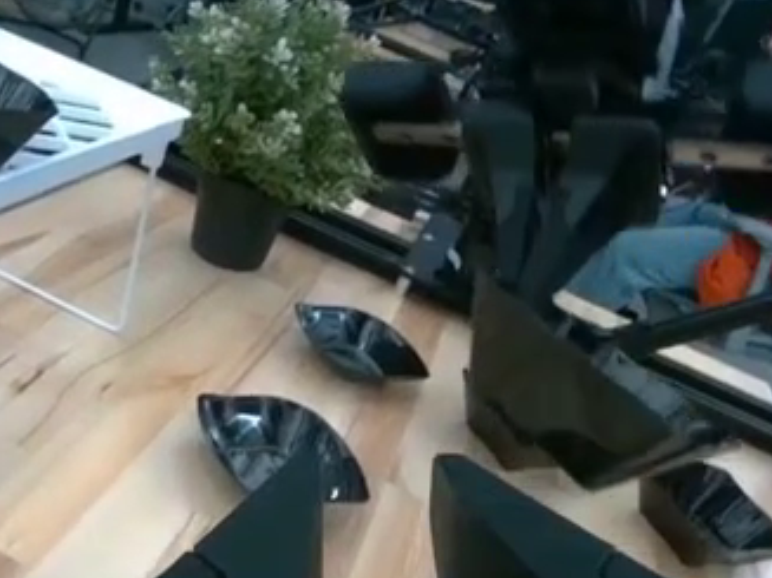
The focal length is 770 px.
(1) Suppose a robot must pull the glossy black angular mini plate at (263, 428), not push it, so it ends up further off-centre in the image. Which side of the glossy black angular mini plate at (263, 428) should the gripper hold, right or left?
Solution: left
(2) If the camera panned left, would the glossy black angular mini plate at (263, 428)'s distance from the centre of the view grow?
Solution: no
